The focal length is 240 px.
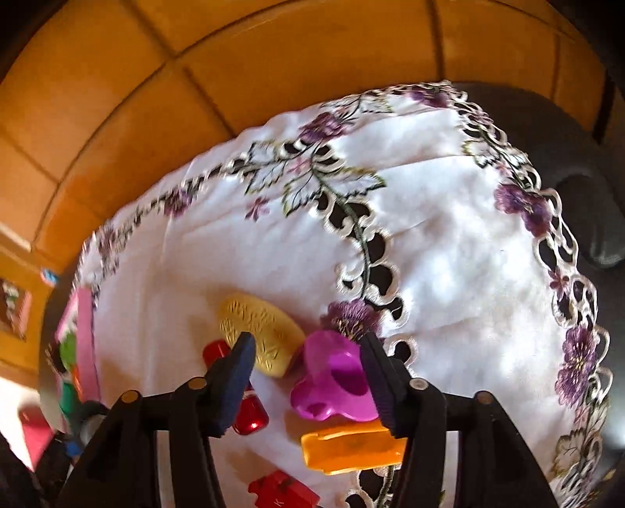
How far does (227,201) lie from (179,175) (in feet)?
0.51

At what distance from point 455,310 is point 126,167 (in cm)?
54.6

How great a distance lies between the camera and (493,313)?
12.4cm

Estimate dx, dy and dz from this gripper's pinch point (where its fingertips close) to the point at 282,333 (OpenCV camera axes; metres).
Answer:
(-0.016, 0.001, 0.017)

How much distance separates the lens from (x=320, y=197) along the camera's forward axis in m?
0.21

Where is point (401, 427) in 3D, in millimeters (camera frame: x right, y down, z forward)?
(30, 49, 60)

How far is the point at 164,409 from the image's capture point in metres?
0.06

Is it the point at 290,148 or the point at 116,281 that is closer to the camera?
the point at 290,148

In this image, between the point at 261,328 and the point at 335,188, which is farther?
the point at 335,188

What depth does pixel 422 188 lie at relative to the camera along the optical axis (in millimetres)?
177

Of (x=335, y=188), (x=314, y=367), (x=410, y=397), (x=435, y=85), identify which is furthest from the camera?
(x=435, y=85)

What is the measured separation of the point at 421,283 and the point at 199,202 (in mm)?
258

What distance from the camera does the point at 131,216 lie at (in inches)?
13.19

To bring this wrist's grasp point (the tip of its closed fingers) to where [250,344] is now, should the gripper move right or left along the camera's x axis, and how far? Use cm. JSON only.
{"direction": "left", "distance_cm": 2.7}

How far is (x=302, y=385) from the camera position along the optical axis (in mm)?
122

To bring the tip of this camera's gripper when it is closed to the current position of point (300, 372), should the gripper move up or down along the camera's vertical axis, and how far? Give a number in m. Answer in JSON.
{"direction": "down", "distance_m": 0.031}

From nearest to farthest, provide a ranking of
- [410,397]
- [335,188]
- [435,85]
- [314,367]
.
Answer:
[410,397], [314,367], [335,188], [435,85]

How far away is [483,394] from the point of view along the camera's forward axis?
6.3 centimetres

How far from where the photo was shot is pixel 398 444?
0.11 m

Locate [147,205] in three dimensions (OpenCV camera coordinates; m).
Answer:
(-0.264, -0.112, 0.322)

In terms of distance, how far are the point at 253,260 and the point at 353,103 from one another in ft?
0.77

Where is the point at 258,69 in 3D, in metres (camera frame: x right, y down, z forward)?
(-0.072, -0.299, 0.253)

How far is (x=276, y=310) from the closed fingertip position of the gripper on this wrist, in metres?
0.04

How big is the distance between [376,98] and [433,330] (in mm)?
283

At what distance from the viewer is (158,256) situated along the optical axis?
0.25m

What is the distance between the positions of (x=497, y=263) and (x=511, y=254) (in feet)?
0.05

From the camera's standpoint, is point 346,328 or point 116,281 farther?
point 116,281
